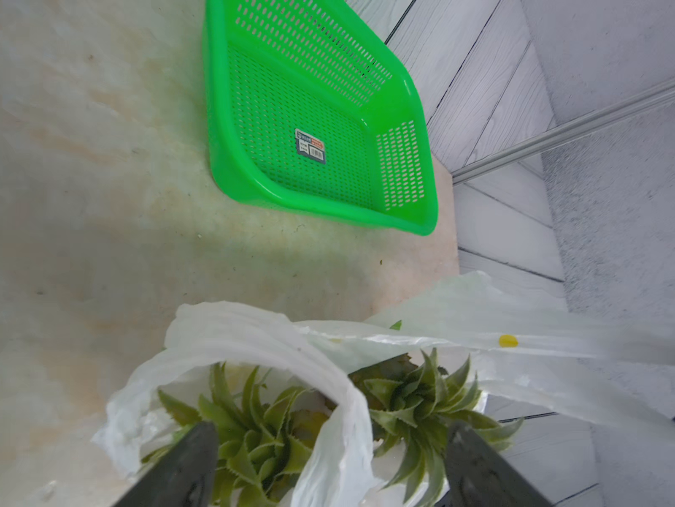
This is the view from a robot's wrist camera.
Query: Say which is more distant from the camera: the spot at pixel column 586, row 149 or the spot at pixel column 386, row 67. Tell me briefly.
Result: The spot at pixel column 586, row 149, it's more distant.
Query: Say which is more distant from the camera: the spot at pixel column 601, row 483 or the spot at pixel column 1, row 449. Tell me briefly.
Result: The spot at pixel column 601, row 483, it's more distant.
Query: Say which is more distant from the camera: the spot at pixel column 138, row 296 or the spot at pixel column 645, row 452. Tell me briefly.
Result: The spot at pixel column 645, row 452, it's more distant.
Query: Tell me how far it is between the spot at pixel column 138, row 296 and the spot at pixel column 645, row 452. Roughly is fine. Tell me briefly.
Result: ~84 cm
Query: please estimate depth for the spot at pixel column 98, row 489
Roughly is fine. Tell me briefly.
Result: Estimated at 18 cm.
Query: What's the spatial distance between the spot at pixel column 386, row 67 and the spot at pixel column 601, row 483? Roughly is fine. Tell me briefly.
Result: Around 81 cm, point to point.
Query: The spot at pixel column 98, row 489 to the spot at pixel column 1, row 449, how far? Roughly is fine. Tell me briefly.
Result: Just about 6 cm.
